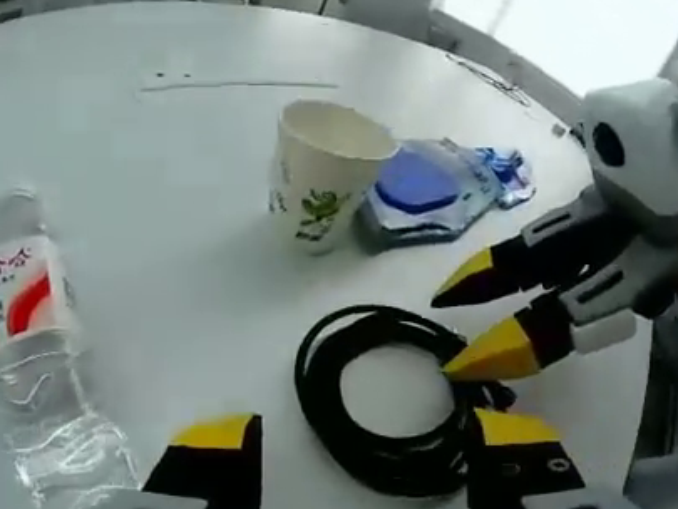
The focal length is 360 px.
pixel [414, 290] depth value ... 243 mm.
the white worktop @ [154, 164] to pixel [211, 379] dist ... 174 mm.
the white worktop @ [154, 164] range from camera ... 240 mm.
